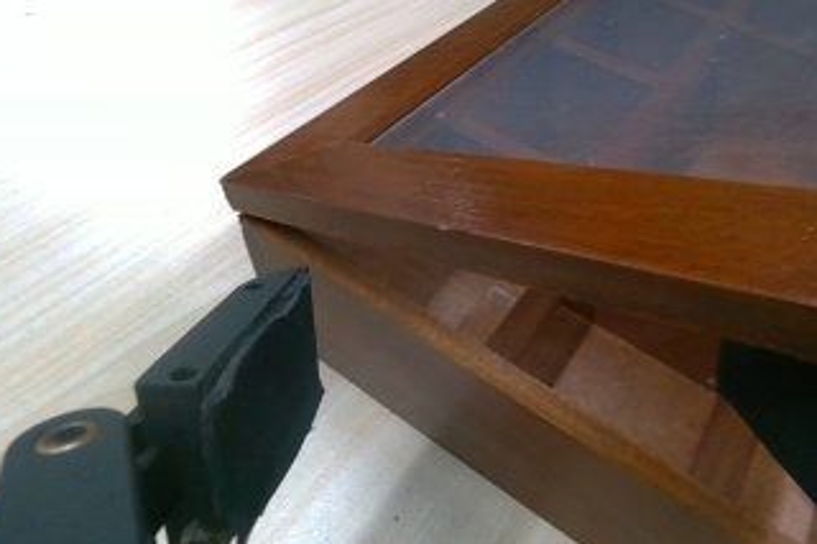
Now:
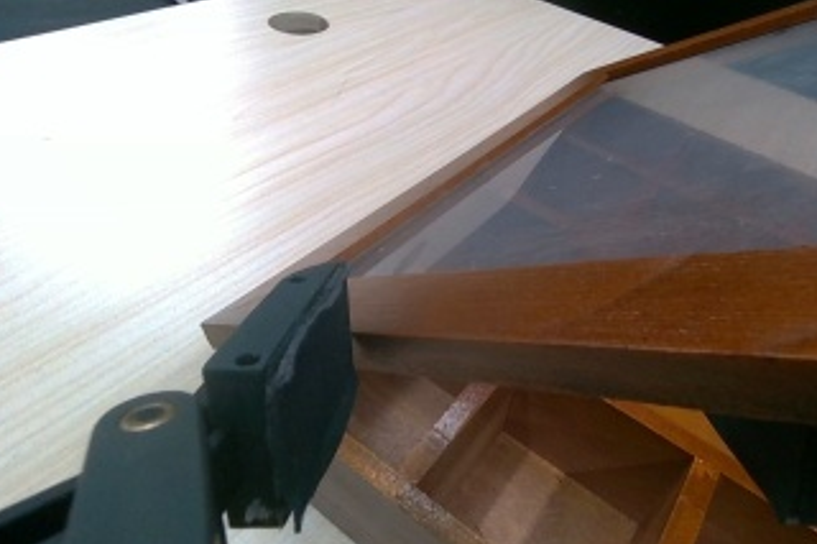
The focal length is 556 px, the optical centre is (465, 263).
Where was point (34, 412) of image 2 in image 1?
[45, 289]
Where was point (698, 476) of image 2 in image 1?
hidden
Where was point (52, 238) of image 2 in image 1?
[46, 114]
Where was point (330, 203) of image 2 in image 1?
[349, 72]
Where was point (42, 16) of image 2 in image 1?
out of view
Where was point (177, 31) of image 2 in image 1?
out of view
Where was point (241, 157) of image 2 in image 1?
[246, 27]
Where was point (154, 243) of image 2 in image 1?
[159, 117]
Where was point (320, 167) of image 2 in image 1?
[335, 36]
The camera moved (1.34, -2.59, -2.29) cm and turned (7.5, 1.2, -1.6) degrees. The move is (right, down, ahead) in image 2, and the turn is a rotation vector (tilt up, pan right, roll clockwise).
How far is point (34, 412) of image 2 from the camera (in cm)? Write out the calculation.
Same point in image 1: (45, 289)
Lens distortion: small
Corrected for the turn = (45, 289) rotated by (-7.5, -1.2, 1.6) degrees = (19, 351)
Shift in y = 351 - 412 = -61 px
Pixels from centre = 351 - 263 = 88 px
Depth = (focal length * move down - pixels from centre * move ahead) / shift = (556 * (-2.59) - 88 * (-2.29)) / (-61) = (-1440.04 - (-201.52)) / (-61) = -1238.52 / (-61) = 20.3 cm
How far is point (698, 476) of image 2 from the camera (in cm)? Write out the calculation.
Same point in image 1: hidden, so can't triangulate
Depth ~ 16.0 cm
